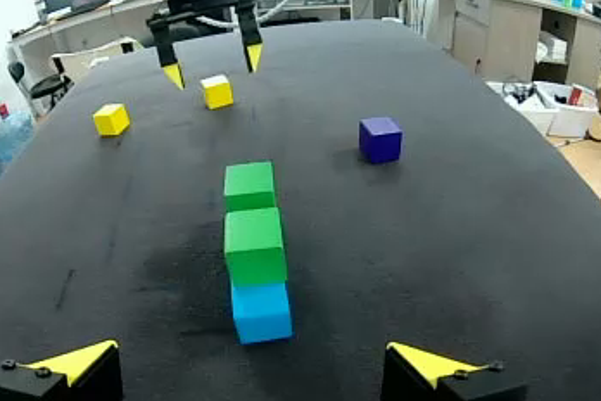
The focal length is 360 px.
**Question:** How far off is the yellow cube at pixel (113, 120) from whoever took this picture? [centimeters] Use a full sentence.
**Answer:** The distance between the lens and the yellow cube at pixel (113, 120) is 41.6 cm.

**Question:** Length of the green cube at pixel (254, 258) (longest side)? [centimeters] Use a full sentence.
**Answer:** Lengthwise, the green cube at pixel (254, 258) comes in at around 4.2 cm.

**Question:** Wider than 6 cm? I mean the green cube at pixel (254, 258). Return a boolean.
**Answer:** False

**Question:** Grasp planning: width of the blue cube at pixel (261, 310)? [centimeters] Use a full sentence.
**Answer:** The blue cube at pixel (261, 310) is approximately 3.0 cm in width.

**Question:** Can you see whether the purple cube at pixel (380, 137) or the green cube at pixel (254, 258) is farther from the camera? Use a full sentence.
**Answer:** In this photo, of the purple cube at pixel (380, 137) and the green cube at pixel (254, 258), the more distant one is the purple cube.

